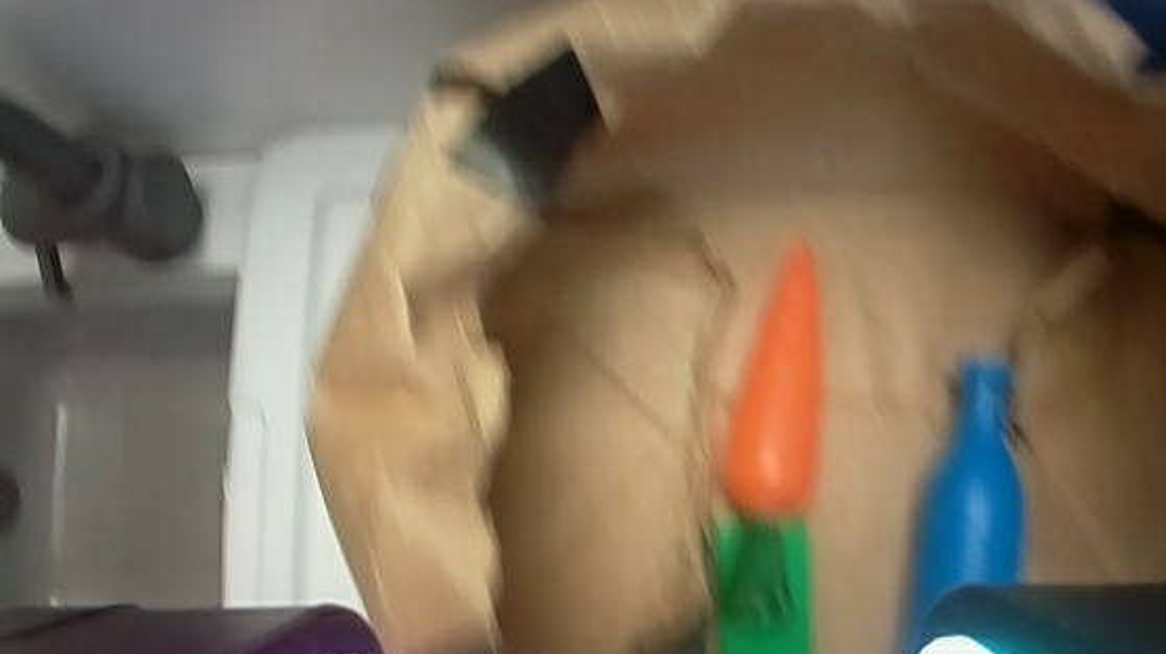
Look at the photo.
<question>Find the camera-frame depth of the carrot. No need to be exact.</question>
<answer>9 in.</answer>
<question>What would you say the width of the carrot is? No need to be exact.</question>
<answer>1 in.</answer>
